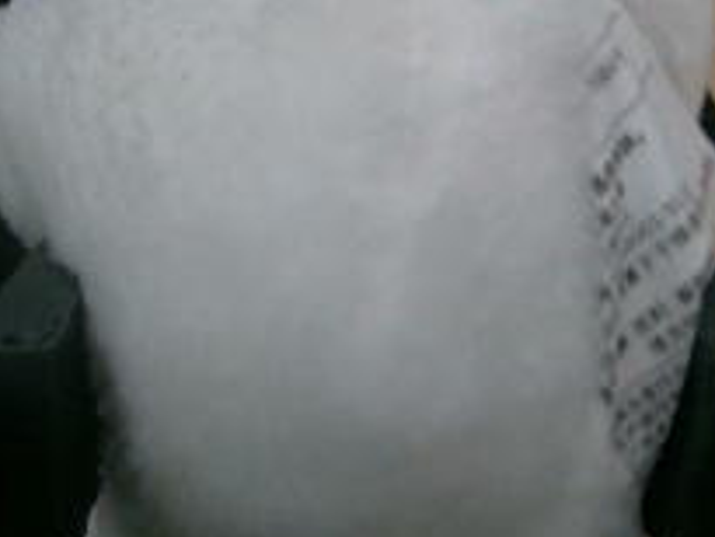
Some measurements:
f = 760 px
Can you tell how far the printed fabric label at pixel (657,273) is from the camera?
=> around 2.7 in
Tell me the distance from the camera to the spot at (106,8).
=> around 3.3 in
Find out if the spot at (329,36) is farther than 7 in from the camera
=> no
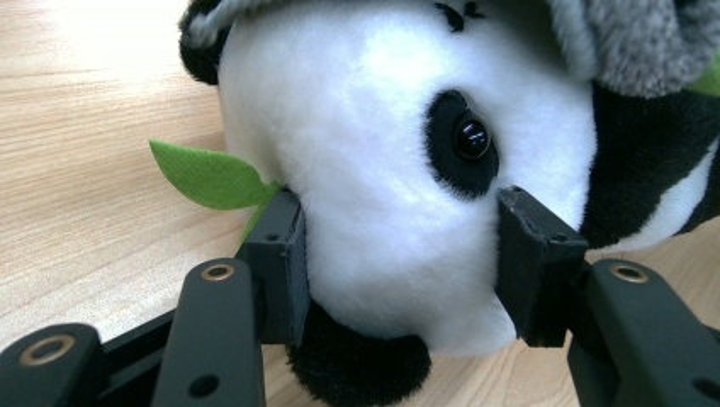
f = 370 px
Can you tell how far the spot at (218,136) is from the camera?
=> around 6.6 in
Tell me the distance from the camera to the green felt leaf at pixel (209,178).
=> around 3.9 in
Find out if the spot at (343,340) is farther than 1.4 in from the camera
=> yes
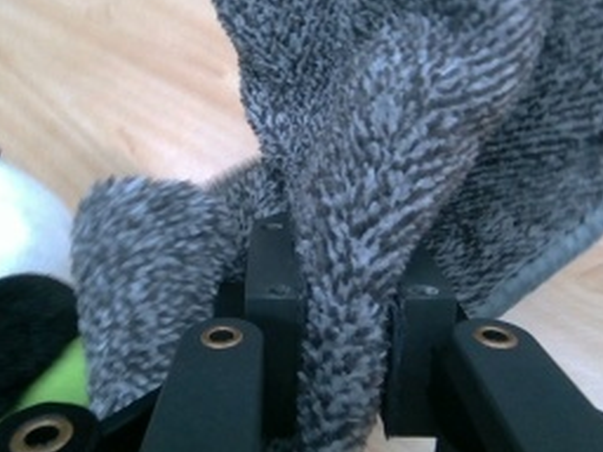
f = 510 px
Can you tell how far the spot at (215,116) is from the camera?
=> around 10.4 in
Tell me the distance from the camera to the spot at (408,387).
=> around 3.0 in
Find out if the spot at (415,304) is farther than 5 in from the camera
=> no
